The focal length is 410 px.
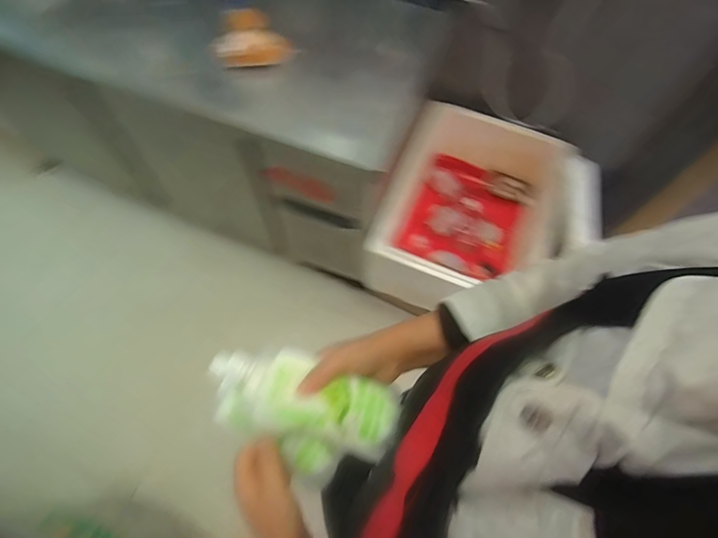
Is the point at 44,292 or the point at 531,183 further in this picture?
the point at 44,292

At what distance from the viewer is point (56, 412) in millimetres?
1849

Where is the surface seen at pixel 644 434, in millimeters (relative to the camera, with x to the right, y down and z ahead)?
(105, 61, 150)

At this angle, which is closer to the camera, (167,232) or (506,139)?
(506,139)

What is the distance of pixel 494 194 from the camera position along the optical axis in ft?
5.345

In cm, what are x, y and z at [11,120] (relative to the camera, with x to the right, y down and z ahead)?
(-136.8, -58.7, 161.3)

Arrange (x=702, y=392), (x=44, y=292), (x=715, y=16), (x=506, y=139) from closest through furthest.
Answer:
1. (x=702, y=392)
2. (x=715, y=16)
3. (x=506, y=139)
4. (x=44, y=292)

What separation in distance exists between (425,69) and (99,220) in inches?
67.72

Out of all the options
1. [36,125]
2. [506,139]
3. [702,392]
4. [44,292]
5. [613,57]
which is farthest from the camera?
[44,292]

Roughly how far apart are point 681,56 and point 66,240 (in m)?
2.519

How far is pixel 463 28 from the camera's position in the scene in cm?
119.5

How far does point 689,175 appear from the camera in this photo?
1.305 meters

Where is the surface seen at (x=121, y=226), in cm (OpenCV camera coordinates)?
(-120.9, -21.7, 208.2)

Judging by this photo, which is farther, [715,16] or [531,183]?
[531,183]

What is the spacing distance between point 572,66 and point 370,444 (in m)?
1.314

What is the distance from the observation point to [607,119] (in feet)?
4.663

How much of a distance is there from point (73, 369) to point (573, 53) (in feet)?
7.864

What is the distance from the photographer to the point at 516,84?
128.8cm

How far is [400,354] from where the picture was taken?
0.458 meters

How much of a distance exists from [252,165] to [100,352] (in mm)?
1519

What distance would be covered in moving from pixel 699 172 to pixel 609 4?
0.609m

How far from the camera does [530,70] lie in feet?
4.091

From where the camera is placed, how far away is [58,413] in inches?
72.91
